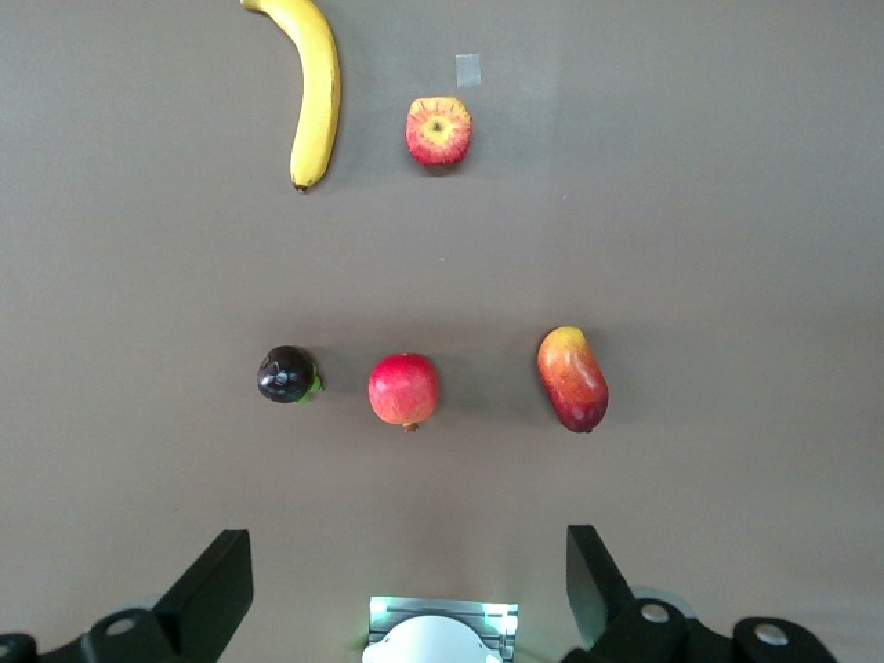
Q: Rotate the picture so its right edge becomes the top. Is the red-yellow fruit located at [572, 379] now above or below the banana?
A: above
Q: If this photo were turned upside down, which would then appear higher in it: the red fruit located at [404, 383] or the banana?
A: the red fruit
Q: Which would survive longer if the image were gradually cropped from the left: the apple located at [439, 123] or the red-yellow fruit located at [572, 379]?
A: the red-yellow fruit
